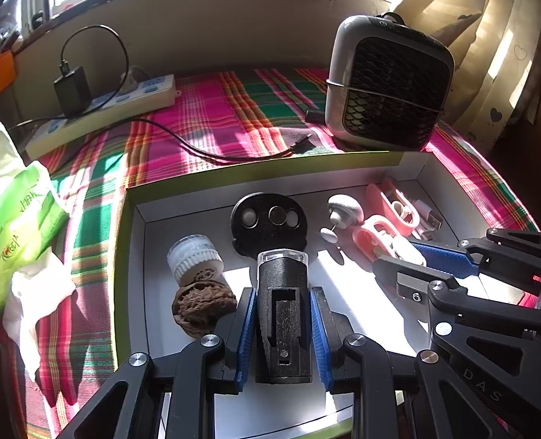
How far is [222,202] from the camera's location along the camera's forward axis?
0.525 ft

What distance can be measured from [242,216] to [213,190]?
3.1cm

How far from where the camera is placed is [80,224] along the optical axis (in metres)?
0.15

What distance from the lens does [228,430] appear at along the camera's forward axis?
8.2 centimetres

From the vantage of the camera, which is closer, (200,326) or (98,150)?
(200,326)

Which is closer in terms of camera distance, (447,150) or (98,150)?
(98,150)

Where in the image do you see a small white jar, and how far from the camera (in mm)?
[195, 258], 113 mm

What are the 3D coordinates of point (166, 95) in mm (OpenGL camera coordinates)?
(-136, 162, -263)

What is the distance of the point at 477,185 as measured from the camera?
21.6 cm

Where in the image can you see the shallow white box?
(137, 280)

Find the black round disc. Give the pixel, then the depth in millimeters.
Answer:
(269,223), 134 millimeters

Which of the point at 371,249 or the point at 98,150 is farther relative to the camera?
the point at 98,150

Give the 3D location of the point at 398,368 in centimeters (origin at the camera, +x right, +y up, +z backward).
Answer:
(4.2, -4.9, -6.1)

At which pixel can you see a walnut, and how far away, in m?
(203,309), 0.100 m

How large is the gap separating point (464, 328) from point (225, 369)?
0.295 feet

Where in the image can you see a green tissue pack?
(8, 225)

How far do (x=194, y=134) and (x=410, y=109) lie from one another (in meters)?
0.21

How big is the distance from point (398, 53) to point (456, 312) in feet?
0.63

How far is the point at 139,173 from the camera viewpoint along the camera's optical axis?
190mm

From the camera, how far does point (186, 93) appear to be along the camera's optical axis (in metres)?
0.31

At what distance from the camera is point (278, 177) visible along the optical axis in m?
0.16

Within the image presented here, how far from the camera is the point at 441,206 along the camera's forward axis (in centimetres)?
17.4
